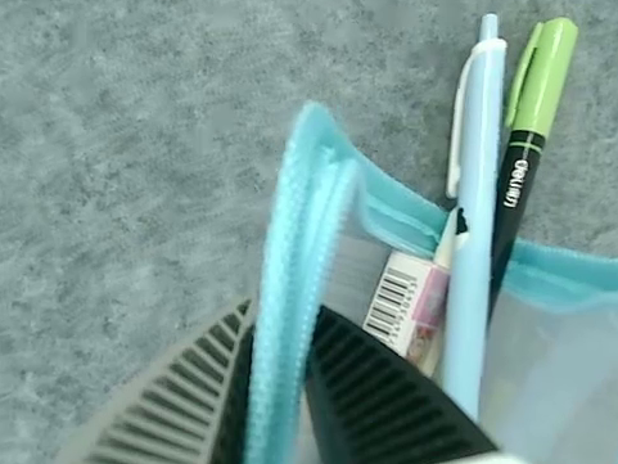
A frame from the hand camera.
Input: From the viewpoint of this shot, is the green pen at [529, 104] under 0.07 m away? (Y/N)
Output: N
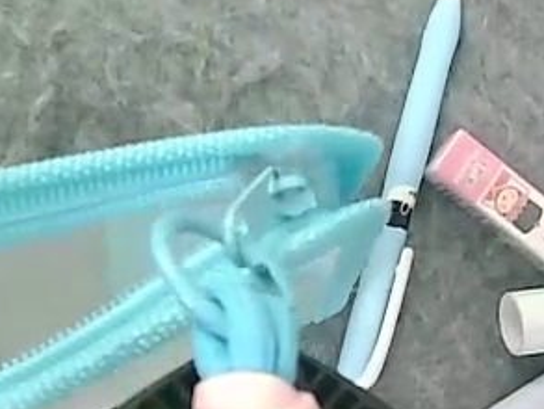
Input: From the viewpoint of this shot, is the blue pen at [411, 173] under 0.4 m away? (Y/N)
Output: Y
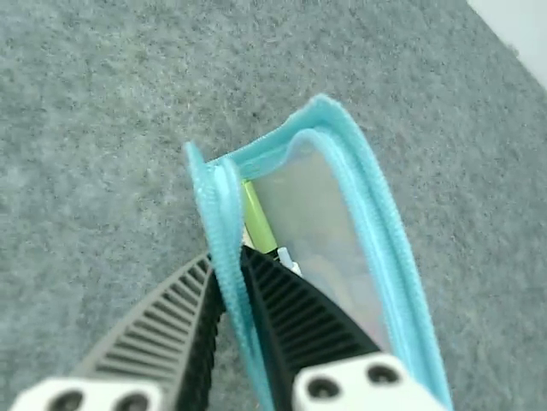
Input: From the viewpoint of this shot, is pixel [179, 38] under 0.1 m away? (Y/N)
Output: N
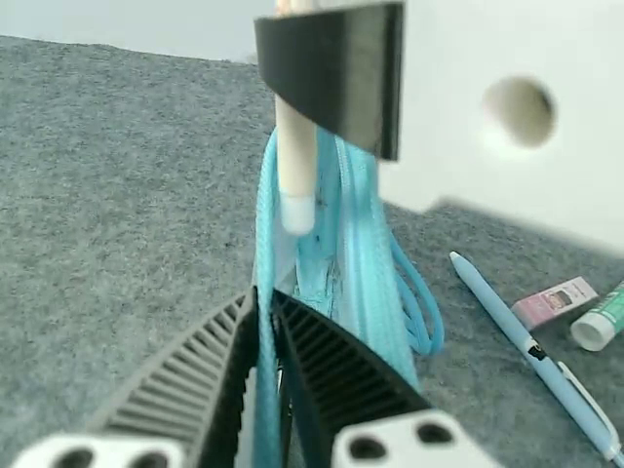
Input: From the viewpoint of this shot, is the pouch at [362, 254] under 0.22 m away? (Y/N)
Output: Y
